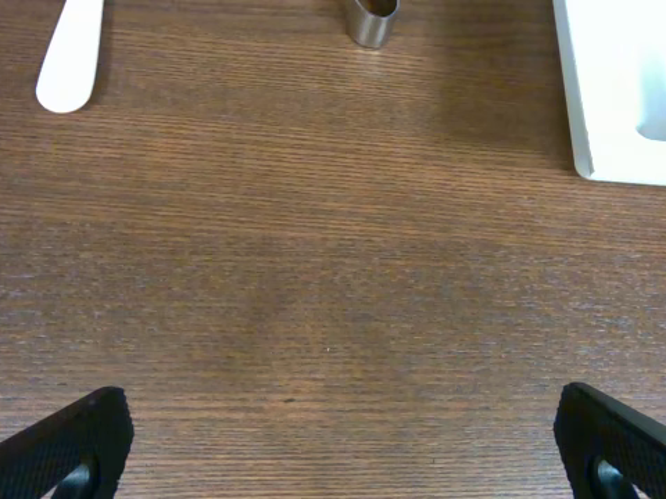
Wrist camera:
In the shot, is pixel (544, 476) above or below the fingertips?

Pixel (544, 476) appears below the fingertips in the shot.

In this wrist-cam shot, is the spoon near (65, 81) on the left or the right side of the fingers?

To bring the tool in line with the spoon near (65, 81), nudge it left.

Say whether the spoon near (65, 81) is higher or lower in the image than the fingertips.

In the image, the spoon near (65, 81) appears higher than the fingertips.

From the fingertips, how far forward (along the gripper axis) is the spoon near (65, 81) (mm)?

The spoon near (65, 81) lies ahead of the gripper tips, along the gripper axis, by 133 mm.

